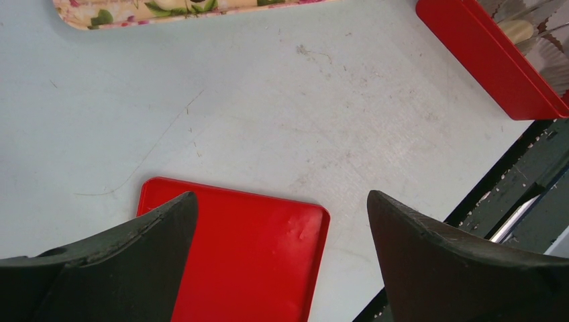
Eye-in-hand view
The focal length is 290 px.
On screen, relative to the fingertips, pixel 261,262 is lower.
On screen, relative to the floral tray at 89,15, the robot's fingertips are lower.
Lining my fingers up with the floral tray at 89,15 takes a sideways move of 18.6 cm to the left.
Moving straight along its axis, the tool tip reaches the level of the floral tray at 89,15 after 20.3 cm.
